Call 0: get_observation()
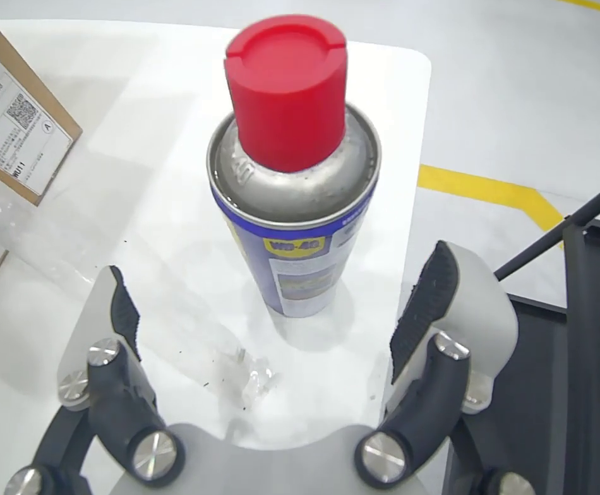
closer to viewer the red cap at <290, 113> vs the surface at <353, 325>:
The red cap at <290, 113>
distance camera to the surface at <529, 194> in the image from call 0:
104.4 centimeters
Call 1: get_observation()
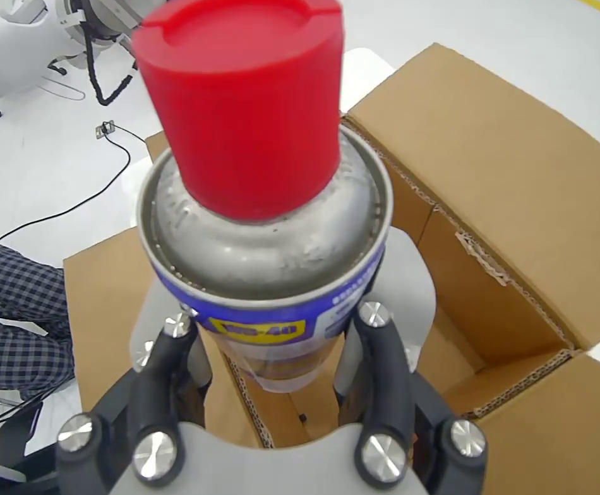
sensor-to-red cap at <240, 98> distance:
4.4 centimeters
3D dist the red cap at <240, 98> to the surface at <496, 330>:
32.7 centimeters
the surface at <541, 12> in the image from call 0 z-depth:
149.3 centimeters
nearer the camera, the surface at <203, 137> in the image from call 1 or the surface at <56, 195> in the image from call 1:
The surface at <203, 137> in the image from call 1
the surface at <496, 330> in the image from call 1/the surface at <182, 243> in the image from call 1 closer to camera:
The surface at <182, 243> in the image from call 1
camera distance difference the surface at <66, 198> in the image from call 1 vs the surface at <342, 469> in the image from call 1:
138.0 centimeters
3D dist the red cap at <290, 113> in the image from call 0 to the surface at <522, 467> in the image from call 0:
93.5 centimeters
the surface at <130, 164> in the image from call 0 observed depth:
30.5 centimeters
